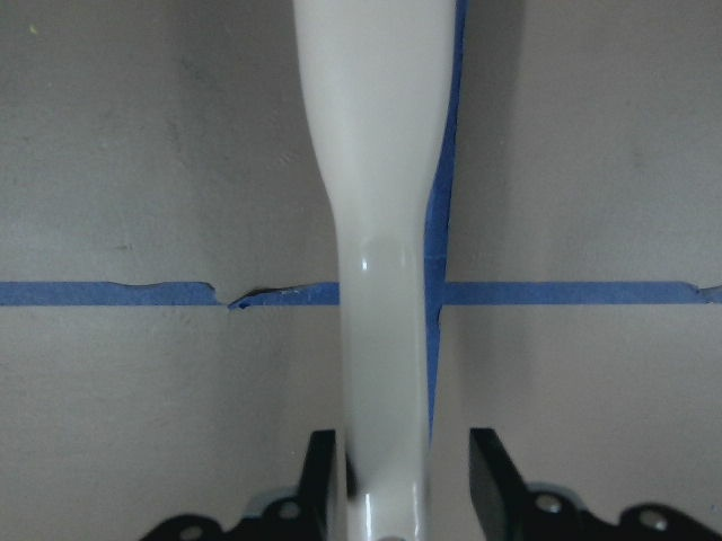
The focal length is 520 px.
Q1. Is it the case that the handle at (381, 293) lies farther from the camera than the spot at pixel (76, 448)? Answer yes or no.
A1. no

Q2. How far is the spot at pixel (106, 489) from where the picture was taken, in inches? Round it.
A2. It's roughly 9in from the lens.

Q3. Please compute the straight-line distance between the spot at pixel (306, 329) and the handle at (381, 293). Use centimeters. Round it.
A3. Best guess: 8cm.

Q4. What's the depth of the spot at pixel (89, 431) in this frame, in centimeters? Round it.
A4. About 22cm from the camera.

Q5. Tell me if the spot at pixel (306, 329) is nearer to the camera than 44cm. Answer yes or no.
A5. yes

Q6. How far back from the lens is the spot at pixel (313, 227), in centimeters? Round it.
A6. 19cm or so.

